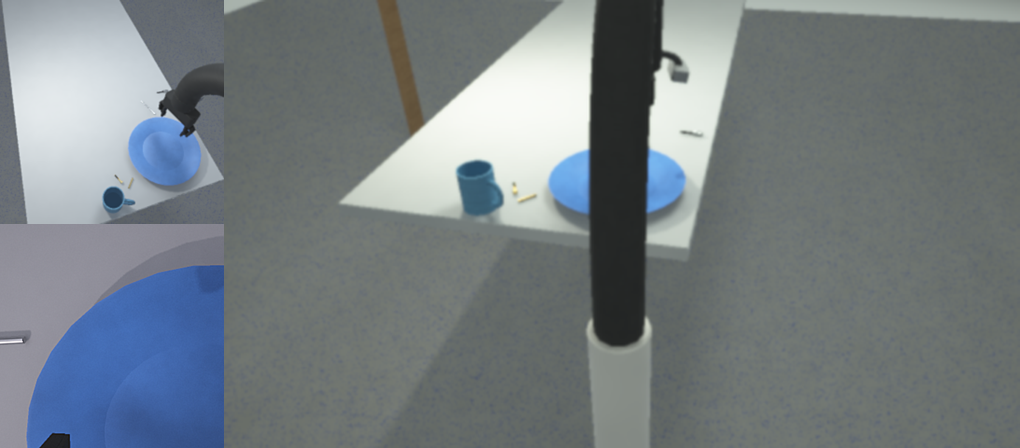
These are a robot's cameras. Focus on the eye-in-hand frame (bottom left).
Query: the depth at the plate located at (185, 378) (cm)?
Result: 20.0 cm.
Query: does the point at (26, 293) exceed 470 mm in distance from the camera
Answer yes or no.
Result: No.
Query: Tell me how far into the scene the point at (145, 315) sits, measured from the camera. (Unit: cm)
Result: 18.4 cm.
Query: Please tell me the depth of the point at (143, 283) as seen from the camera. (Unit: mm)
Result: 172 mm.
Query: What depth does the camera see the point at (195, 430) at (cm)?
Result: 20.6 cm.
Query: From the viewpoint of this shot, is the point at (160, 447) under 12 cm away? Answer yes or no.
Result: No.
